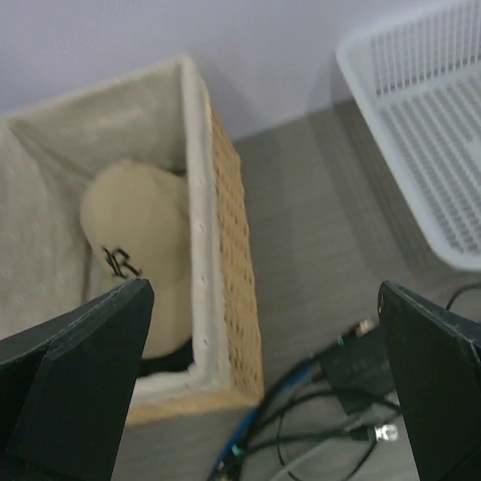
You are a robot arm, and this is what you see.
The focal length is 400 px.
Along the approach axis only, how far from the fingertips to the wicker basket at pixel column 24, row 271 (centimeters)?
17.2
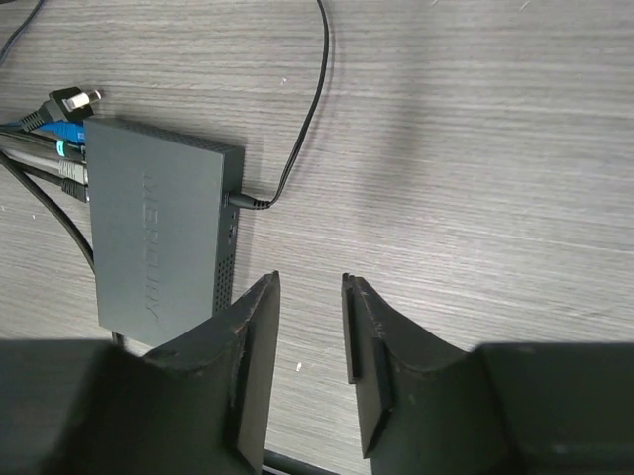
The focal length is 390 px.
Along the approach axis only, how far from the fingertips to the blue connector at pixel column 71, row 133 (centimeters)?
13.6
